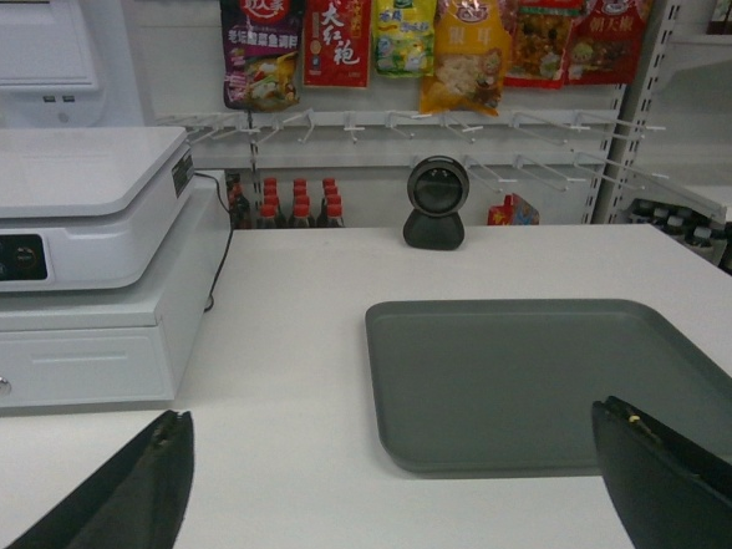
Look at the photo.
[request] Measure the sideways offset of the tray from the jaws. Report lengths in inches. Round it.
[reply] Right by 5 in
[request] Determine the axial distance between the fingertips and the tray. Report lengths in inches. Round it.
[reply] 12 in
